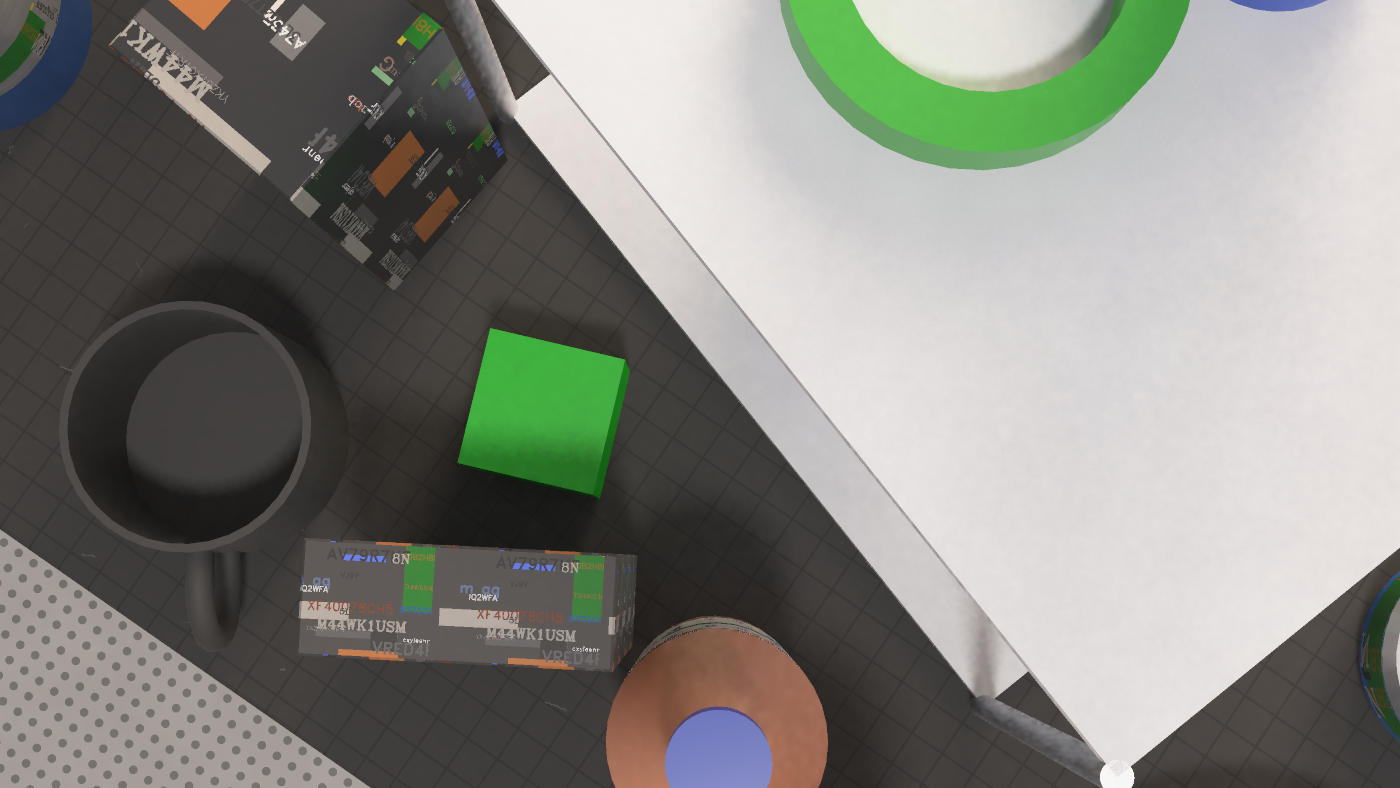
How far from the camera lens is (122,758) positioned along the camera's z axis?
1.415 m

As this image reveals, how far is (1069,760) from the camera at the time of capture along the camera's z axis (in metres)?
0.572

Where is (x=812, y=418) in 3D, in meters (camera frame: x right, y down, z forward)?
(0.044, 0.010, 0.786)

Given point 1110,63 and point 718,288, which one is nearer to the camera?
point 1110,63

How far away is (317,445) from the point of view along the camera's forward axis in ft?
2.397

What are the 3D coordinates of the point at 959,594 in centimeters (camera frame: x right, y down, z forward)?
(10.0, 7.8, 78.1)

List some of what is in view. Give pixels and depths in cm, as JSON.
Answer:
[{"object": "cube", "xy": [544, 413], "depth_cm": 74.3}]

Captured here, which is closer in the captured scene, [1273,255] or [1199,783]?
[1273,255]

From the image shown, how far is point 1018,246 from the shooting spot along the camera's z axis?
54.0 centimetres

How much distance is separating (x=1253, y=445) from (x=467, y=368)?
13.95 inches

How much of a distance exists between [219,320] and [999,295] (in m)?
0.336

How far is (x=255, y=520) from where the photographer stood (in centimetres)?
71.4

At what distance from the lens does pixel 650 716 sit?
60.6 centimetres

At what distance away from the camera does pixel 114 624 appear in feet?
4.668

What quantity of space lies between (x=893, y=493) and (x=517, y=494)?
0.286m

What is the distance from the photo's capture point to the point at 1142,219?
540mm
